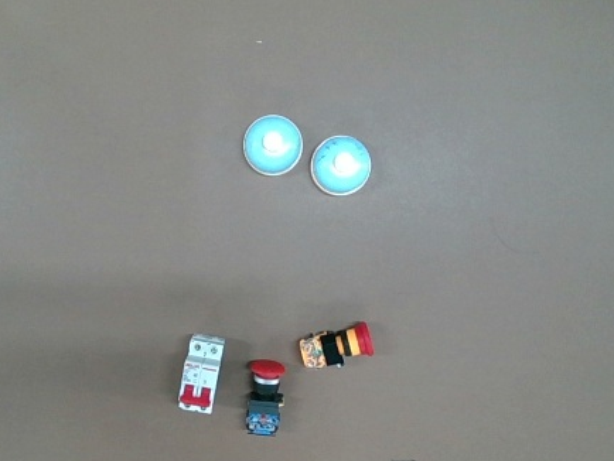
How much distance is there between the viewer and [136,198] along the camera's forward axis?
23.53 inches

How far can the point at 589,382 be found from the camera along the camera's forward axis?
24.81 inches

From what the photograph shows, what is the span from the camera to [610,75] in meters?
0.62

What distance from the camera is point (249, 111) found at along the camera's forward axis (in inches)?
23.74

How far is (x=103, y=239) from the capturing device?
59.6cm

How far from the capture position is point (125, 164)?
59.6 cm

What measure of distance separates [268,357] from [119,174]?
10.32 inches

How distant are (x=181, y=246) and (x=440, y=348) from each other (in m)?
0.31

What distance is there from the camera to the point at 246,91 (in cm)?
60.2

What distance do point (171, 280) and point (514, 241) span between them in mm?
382

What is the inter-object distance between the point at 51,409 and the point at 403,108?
0.52 metres

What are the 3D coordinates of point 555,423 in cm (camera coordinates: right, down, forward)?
(28.3, 22.1, 62.9)

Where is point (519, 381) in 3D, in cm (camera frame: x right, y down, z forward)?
(24.0, 17.1, 62.6)

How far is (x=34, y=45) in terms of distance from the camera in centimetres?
58.7

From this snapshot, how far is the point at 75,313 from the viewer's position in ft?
1.96

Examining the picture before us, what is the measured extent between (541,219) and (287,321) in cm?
30.0

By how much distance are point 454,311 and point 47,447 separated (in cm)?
49.5

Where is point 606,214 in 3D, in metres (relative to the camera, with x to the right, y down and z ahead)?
(0.327, -0.017, 0.626)
